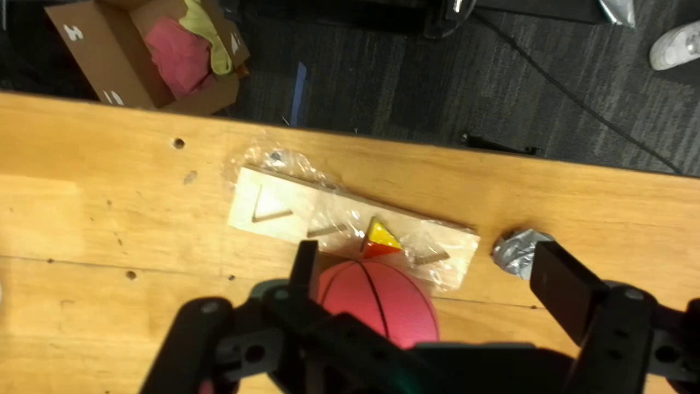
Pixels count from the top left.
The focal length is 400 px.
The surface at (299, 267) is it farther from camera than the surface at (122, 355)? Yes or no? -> no
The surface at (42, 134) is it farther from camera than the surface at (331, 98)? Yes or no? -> no
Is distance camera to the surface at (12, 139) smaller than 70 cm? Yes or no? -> yes
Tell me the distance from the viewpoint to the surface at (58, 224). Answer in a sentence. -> The surface at (58, 224) is at a depth of 34.7 cm.
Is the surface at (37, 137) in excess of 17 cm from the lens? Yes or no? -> yes
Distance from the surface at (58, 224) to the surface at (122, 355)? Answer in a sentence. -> The actual distance between the surface at (122, 355) and the surface at (58, 224) is close to 13.9 cm.
